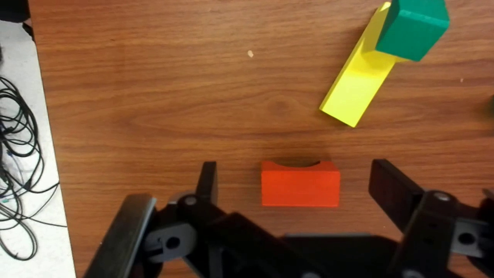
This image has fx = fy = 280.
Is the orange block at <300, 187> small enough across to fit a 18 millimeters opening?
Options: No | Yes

No

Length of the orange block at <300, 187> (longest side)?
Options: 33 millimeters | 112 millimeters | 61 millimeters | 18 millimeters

61 millimeters

